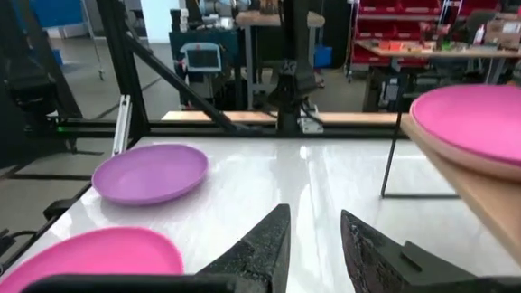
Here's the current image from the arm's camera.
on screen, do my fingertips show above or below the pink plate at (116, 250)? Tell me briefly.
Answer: The fingertips appear above the pink plate at (116, 250) in the image.
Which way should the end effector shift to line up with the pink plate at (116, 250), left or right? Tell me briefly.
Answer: left
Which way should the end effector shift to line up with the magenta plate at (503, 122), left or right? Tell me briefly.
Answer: right
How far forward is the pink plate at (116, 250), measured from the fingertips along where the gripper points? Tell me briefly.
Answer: That'd be 21.0 centimetres.
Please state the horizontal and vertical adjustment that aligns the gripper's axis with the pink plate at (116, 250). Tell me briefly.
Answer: You'd move 22.2 centimetres to the left and 17.4 centimetres down.
